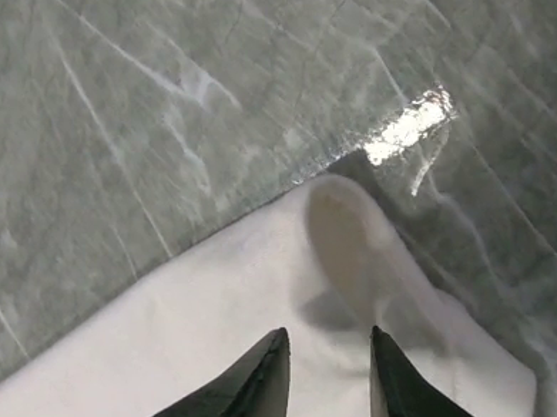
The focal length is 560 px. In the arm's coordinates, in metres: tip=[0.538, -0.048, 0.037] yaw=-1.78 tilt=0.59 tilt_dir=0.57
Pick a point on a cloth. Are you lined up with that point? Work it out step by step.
Cloth: pixel (315, 264)
Spot straight below the gripper: (347, 322)
Error right in the picture ~ -0.011 m
Error up in the picture ~ 0.016 m
Picture right, in the arm's axes = (cos(yaw), sin(yaw)) = (cos(-1.78), sin(-1.78)) = (-0.208, -0.978)
Picture up, in the arm's axes = (-sin(yaw), cos(yaw)) = (0.978, -0.208)
Move = error right * picture right + error up * picture up = -0.011 * (-0.208, -0.978) + 0.016 * (0.978, -0.208) = (0.018, 0.007) m
Target = tip + move = (0.538, -0.048) + (0.018, 0.007) = (0.556, -0.041) m
Distance to move = sqrt(0.018**2 + 0.007**2) = 0.019 m
Lined up (within 0.02 m)? 0.019 < 0.02, so yes
